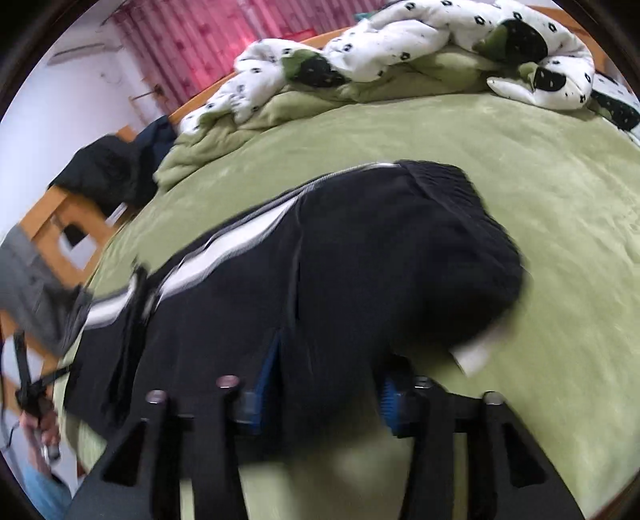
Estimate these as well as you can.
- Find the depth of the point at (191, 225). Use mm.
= 405
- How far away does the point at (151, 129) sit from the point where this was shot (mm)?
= 773
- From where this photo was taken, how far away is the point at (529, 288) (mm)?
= 125
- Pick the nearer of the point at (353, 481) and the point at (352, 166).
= point at (353, 481)
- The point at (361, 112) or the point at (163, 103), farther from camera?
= point at (163, 103)
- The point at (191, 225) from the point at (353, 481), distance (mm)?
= 451
